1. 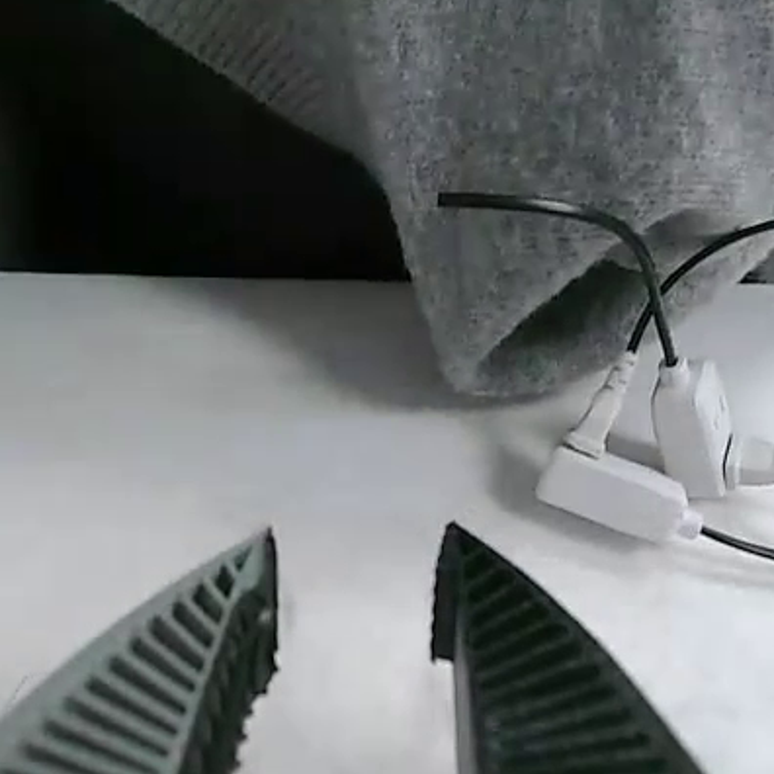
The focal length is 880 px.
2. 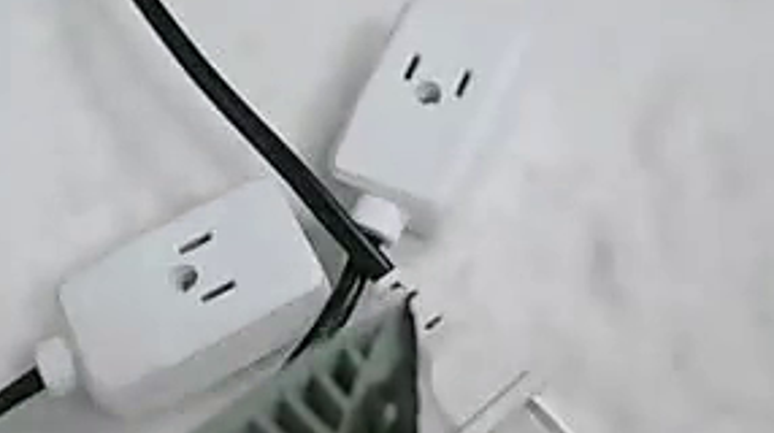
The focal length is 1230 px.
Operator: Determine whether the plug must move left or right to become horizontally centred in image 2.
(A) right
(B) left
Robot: A
